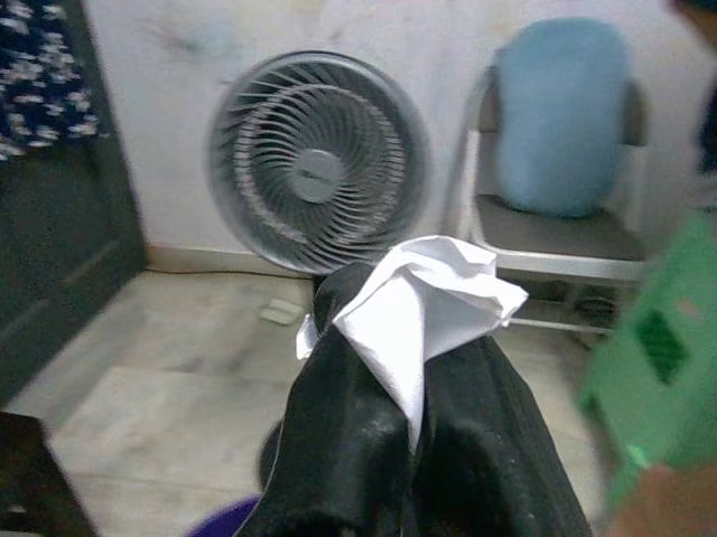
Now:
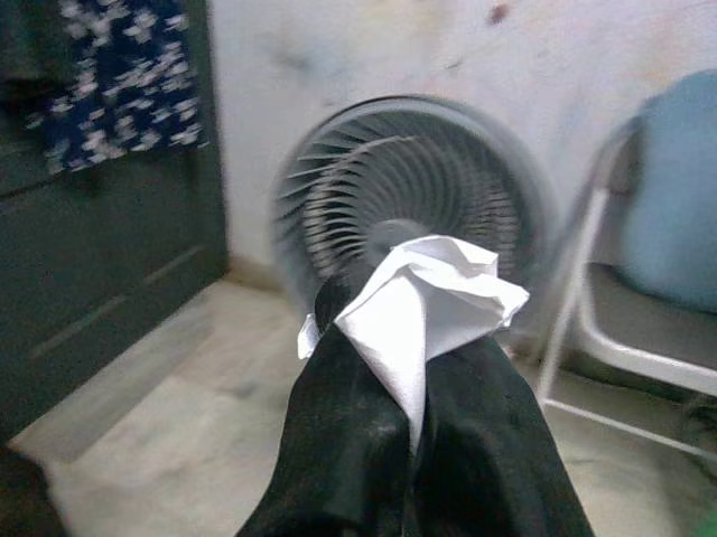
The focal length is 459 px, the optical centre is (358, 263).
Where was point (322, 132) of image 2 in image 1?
[243, 87]
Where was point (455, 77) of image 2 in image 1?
[338, 45]
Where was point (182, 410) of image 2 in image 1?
[133, 393]
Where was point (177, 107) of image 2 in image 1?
[71, 98]
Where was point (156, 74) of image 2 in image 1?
[43, 66]
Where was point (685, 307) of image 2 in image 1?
[550, 215]
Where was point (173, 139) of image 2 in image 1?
[71, 131]
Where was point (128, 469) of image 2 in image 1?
[92, 454]
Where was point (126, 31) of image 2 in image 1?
[4, 22]
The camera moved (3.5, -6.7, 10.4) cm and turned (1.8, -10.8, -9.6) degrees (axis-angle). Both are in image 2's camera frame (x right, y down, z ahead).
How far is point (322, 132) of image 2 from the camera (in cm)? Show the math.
In image 1: (243, 87)
Lens distortion: small
Without the rotation = (243, 87) rotated by (-1.8, 10.8, 9.6) degrees = (361, 98)
Parallax in x = 361 - 322 = 39 px
Pixels from centre = 361 - 358 = 3 px
Depth = (focal length × move right - pixels from centre × move ahead) / parallax = (459 × 3.5 - 3 × 10.4) / 39 = (1606.5 - 31.2) / 39 = 1575.3 / 39 = 40.4 cm
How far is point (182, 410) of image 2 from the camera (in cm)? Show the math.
In image 1: (133, 393)
Lens distortion: small
Without the rotation = (133, 393) rotated by (-1.8, 10.8, 9.6) degrees = (213, 369)
Parallax in y = 369 - 410 = -41 px
Pixels from centre = 369 - 263 = 106 px
Depth = (focal length × move down - pixels from centre × move ahead) / parallax = (459 × (-6.7) - 106 × 10.4) / (-41) = (-3075.3 - 1102.4) / (-41) = -4177.7 / (-41) = 101.9 cm
